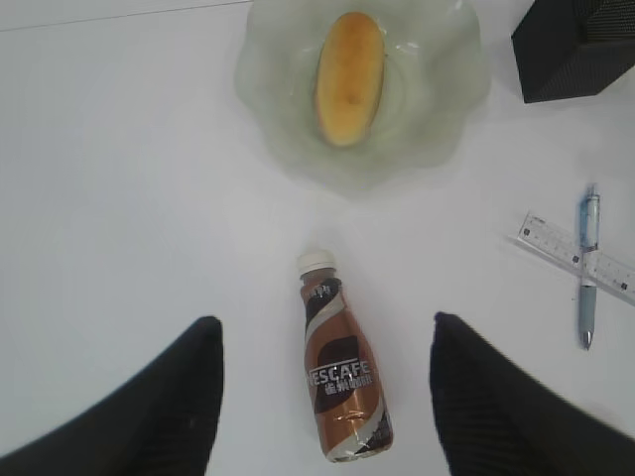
The actual distance between the coffee bottle at (337,359) and the spot at pixel (424,57) is close to 29.4 centimeters.
Between the coffee bottle at (337,359) and the spot at pixel (317,39), the more distant from the lens is the spot at pixel (317,39).
The z-distance from the camera to the spot at pixel (185,358) is 9.5 centimeters.
The spot at pixel (146,79) sits 48.0 centimeters from the camera.
